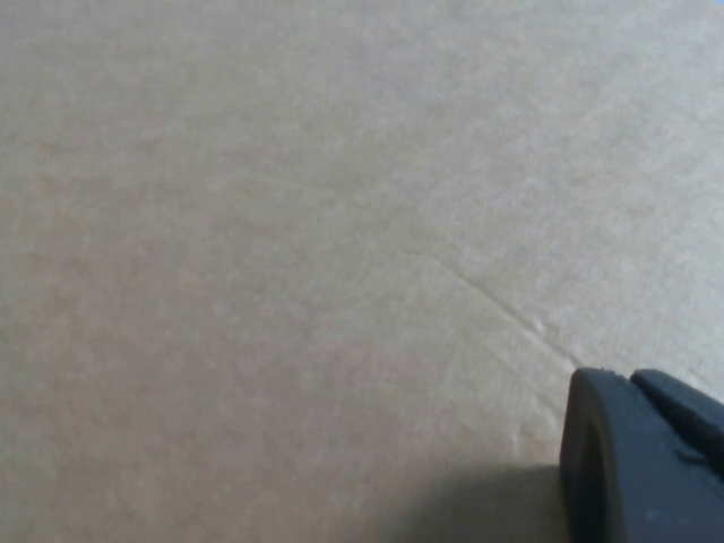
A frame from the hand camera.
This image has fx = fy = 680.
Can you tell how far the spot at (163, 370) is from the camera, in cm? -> 12.2 centimeters
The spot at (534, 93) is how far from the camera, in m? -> 0.188 meters
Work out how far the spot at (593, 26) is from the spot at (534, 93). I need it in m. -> 0.046 meters
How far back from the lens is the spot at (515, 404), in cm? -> 12.6 centimeters
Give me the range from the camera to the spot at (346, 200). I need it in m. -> 0.153 meters
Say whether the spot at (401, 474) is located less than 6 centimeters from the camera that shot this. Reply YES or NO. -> NO
